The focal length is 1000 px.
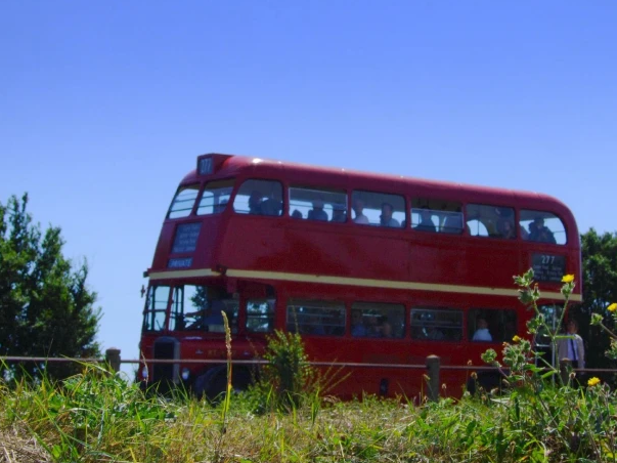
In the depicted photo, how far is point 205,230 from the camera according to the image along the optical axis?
17.0 meters

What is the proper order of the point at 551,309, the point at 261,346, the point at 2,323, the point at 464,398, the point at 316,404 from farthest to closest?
the point at 2,323 > the point at 551,309 > the point at 261,346 > the point at 464,398 > the point at 316,404

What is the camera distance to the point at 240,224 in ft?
54.7

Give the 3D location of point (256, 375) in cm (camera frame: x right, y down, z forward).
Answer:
(-84, 231, 1608)

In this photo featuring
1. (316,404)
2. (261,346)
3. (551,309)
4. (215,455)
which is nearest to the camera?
(215,455)

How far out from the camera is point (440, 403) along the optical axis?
813 centimetres

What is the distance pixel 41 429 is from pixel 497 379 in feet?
49.1

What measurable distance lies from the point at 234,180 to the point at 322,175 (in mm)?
1648

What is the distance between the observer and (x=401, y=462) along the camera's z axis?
6145 millimetres

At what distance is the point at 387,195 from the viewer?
18289 millimetres

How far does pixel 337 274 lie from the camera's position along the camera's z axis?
1752 cm

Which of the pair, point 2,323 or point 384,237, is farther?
point 2,323

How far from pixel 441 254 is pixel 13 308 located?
39.2 feet

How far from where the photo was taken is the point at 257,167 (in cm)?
1707

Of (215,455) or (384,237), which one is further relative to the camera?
(384,237)

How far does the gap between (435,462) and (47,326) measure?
66.6 ft

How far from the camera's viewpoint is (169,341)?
16495mm

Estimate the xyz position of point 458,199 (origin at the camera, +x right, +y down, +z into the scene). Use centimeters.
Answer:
(284, -61, 1893)

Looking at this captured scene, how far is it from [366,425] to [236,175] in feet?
34.7

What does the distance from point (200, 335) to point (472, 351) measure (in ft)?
17.8

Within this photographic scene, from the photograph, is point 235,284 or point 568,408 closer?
point 568,408

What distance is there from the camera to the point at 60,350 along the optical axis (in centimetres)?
2525

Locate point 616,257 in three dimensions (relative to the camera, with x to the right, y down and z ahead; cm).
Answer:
(1006, 85, 3263)
